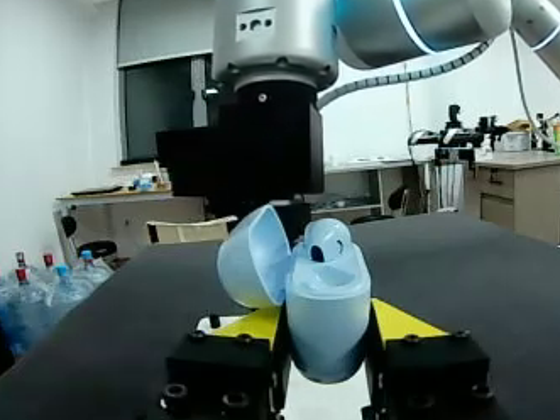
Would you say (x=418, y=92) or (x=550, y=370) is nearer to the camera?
(x=550, y=370)

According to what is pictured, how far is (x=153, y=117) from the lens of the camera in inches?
119.73

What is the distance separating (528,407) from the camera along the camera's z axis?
163 millimetres

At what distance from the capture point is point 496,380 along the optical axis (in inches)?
7.94

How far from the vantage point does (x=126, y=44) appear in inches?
113.25

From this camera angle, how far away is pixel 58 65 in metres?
2.303

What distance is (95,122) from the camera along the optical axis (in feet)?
9.515

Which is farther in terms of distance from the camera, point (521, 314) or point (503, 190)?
point (503, 190)

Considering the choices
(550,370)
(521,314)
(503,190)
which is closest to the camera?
(550,370)

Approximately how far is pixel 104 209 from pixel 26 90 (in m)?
1.262

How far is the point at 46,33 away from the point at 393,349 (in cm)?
305.1

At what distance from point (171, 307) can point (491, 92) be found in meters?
3.208

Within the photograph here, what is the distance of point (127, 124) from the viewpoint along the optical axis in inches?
120.21

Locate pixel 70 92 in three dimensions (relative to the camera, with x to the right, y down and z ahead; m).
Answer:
(-1.808, -0.915, 2.520)

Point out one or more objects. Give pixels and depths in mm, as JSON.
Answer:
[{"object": "case", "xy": [312, 283], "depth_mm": 110}]

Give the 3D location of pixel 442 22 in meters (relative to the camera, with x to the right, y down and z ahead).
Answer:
(0.121, -0.140, 0.222)

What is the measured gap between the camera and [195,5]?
2789 millimetres

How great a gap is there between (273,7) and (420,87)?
2.938 meters
